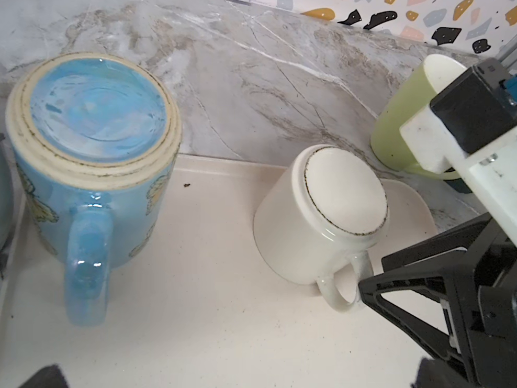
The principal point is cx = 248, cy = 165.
1. I'm trying to figure out where the handle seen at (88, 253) is compared to the tips of the gripper fingers. Can you give me x, y, z in cm? The axes follow the camera: x right, y up, z forward.
(-7.2, 2.0, 6.6)
